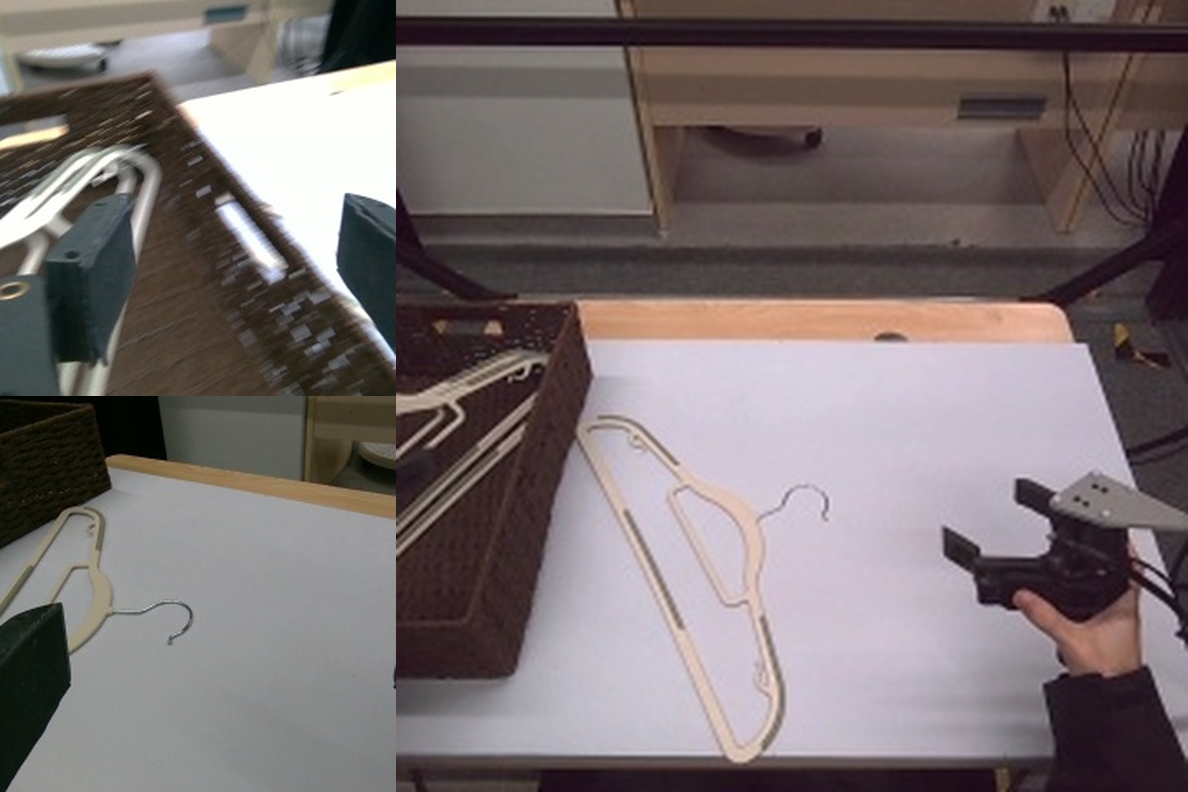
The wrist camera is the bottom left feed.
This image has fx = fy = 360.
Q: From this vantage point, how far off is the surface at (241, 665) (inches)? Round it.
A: 11 inches
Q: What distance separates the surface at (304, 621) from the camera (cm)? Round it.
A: 30 centimeters
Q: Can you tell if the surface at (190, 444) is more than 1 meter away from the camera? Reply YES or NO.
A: YES
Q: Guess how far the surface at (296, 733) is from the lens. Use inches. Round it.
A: 9 inches
